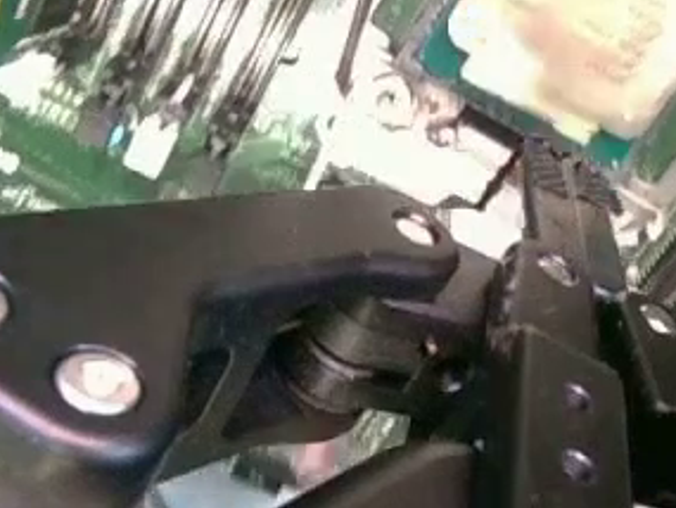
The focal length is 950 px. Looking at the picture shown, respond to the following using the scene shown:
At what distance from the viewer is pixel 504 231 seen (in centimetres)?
14.5

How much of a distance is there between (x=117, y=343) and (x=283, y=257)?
25mm

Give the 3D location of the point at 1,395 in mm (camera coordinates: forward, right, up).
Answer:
(67, -22, -10)

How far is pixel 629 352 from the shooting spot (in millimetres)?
112

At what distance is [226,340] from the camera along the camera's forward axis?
0.308 feet

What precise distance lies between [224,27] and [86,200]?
51mm

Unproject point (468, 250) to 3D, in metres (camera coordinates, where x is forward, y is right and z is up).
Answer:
(0.128, 0.018, 0.000)

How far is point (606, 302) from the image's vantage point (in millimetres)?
124

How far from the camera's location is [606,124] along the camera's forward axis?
0.173 meters

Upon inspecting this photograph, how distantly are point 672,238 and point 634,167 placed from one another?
0.064 feet

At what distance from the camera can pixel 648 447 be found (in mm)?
101

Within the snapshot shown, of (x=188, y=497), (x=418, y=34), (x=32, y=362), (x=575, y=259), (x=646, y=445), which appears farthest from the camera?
(x=188, y=497)

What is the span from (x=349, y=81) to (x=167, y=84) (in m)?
0.034

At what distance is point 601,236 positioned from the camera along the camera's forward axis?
0.142m

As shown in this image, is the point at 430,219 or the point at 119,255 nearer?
the point at 119,255

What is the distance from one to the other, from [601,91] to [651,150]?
0.78 inches

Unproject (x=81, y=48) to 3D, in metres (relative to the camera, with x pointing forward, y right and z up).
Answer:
(0.178, -0.045, 0.037)

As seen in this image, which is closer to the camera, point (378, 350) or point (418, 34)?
point (378, 350)

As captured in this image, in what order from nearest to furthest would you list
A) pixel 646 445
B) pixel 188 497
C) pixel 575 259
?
pixel 646 445
pixel 575 259
pixel 188 497

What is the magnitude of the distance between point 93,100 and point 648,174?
0.347 ft

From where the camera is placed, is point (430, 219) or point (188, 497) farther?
point (188, 497)

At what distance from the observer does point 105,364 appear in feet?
0.243

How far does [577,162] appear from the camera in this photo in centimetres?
16.5
